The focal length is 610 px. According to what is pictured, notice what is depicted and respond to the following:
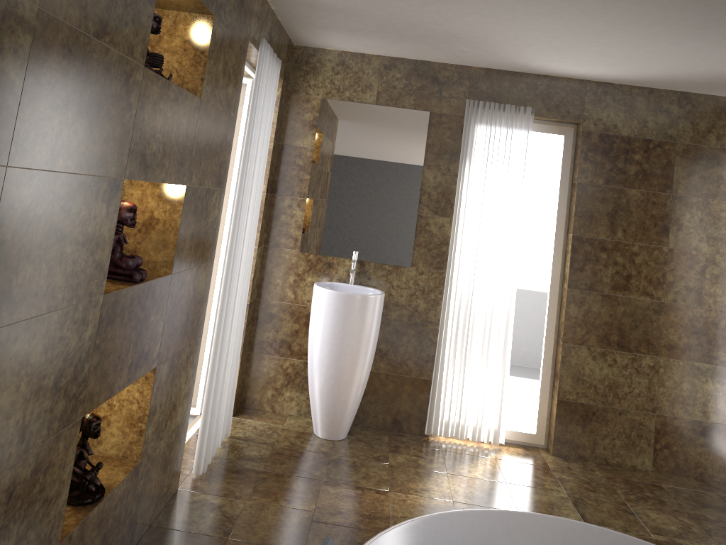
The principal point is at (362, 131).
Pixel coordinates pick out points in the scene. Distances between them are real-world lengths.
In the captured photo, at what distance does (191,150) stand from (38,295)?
104 cm

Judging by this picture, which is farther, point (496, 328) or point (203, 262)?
point (496, 328)

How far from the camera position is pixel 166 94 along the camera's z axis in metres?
2.16

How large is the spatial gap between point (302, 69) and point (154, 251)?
2.15 meters

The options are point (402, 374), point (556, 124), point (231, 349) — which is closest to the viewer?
point (231, 349)

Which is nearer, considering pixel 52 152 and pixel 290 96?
pixel 52 152

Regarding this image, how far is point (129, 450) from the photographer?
237 centimetres

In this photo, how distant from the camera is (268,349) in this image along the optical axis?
4134 mm

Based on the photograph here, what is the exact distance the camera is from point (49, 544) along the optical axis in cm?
172

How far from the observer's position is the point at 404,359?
4.09 m

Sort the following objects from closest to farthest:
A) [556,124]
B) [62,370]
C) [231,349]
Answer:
[62,370]
[231,349]
[556,124]

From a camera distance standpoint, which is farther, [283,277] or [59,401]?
[283,277]

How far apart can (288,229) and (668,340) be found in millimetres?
2623

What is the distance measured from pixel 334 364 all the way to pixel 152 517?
4.38ft

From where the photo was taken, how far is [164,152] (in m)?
2.20

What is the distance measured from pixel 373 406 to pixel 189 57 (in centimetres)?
272

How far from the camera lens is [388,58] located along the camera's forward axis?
14.2 feet

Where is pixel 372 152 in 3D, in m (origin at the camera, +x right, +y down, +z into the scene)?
(0.07, 0.14, 4.26)

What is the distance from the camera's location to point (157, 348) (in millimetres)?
2389

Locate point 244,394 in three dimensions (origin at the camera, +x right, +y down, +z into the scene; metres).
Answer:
(-0.80, 1.76, 4.11)

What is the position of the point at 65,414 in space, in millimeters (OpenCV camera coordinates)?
(-834, 792, 1719)

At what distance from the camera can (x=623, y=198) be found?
4.15 m

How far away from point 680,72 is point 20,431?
12.4ft
